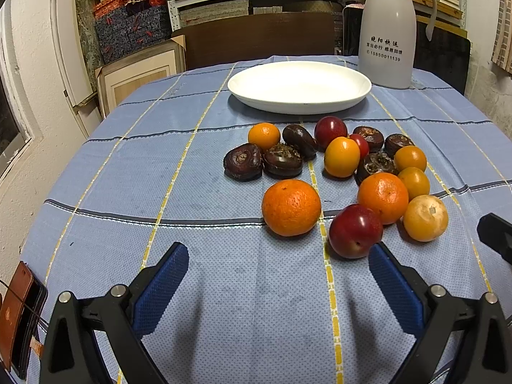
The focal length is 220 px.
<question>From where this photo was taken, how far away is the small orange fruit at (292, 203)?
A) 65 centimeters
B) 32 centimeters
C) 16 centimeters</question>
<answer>C</answer>
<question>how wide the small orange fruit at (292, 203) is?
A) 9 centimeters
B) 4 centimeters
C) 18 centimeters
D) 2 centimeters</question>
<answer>B</answer>
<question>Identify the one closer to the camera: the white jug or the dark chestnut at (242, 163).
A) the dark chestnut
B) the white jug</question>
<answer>A</answer>
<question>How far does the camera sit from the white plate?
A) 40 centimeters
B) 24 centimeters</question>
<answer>A</answer>
